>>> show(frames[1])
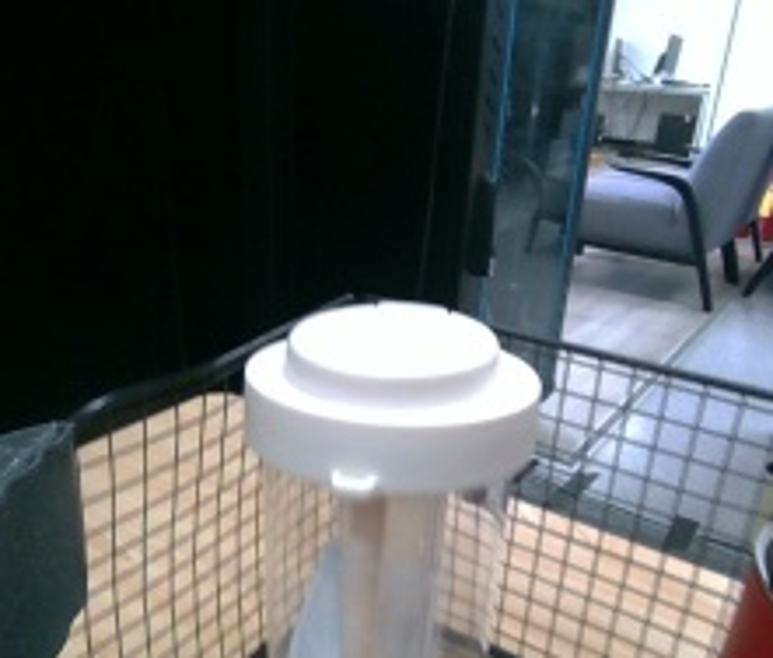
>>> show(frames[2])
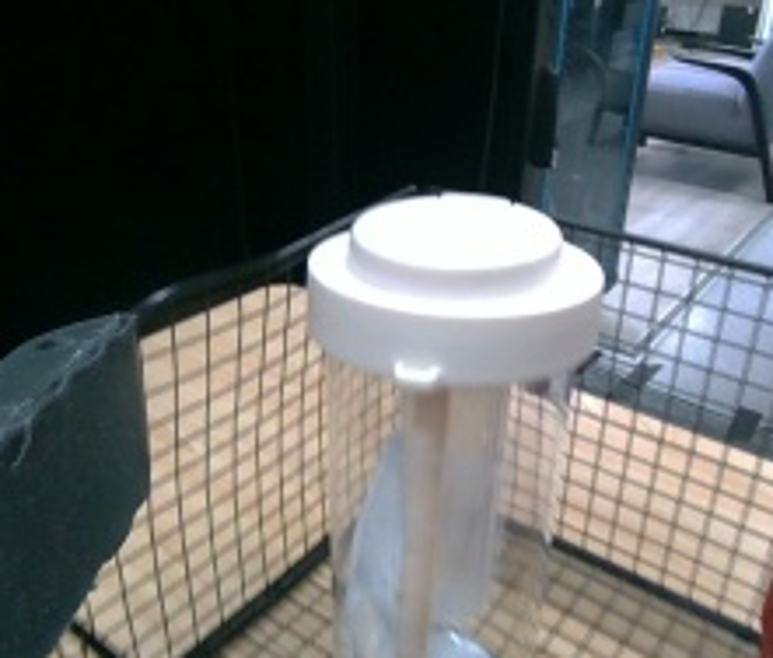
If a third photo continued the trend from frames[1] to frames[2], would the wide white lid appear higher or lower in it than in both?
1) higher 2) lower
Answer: 1
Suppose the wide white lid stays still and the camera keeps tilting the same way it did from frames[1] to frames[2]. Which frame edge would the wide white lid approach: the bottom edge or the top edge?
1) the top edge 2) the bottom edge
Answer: 1
